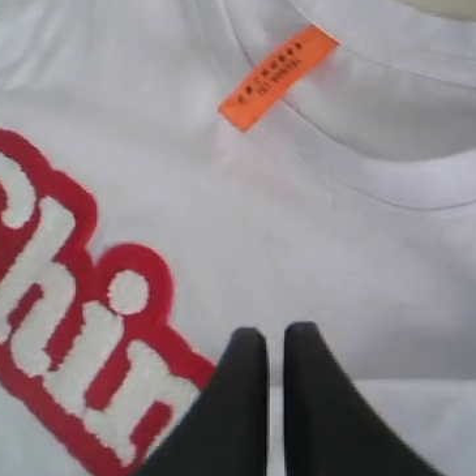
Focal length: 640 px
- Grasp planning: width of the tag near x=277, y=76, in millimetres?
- 15 mm
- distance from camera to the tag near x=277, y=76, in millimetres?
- 238 mm
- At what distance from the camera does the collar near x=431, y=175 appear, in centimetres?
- 21.3 cm
